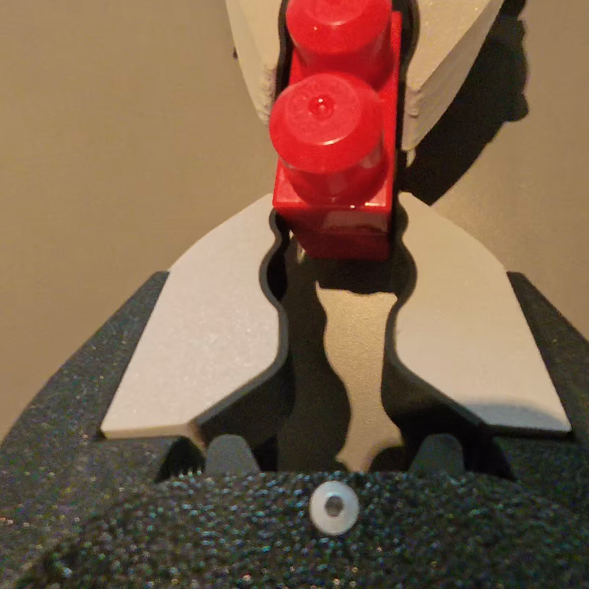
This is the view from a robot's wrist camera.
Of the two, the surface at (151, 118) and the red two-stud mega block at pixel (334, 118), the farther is the surface at (151, 118).
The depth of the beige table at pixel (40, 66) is 212 millimeters.
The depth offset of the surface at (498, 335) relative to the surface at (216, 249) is -27 millimeters.
